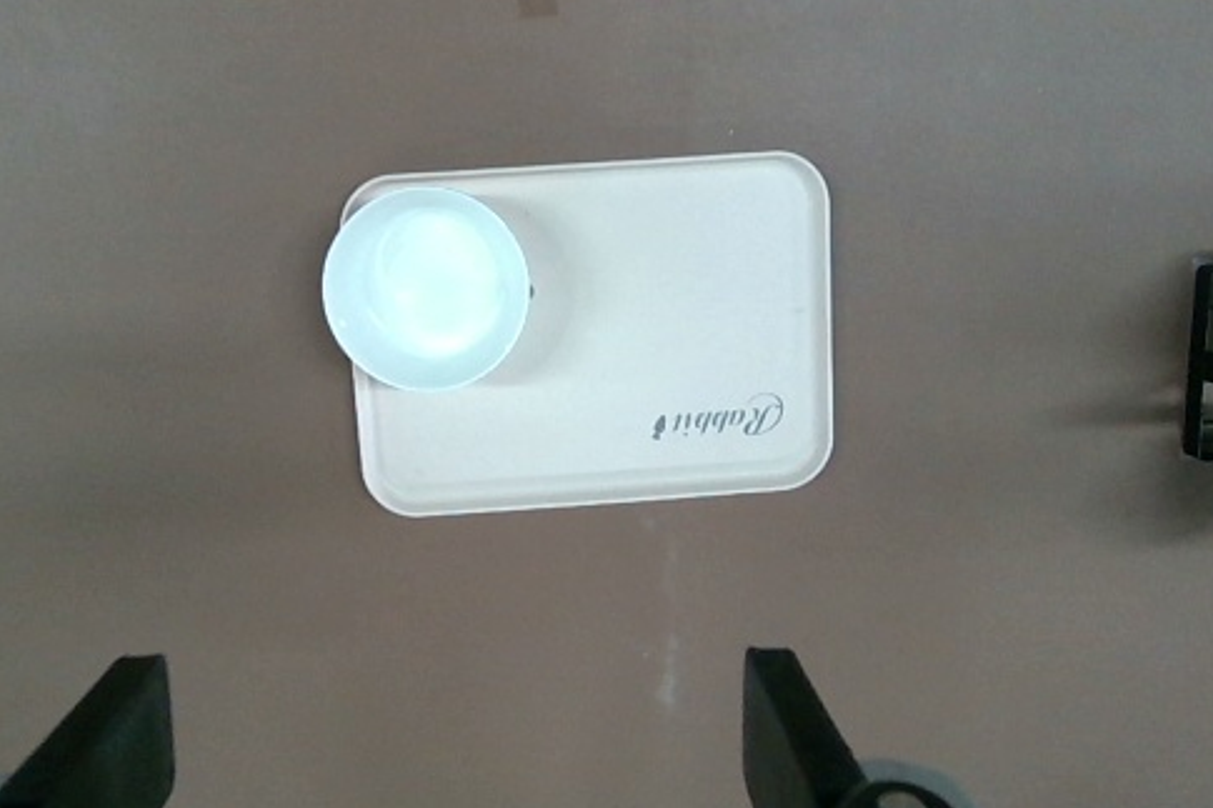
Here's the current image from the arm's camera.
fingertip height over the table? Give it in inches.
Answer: About 17.9 inches.
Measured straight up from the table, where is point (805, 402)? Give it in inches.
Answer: About 0.0 inches.
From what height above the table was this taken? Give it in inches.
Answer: About 24.0 inches.
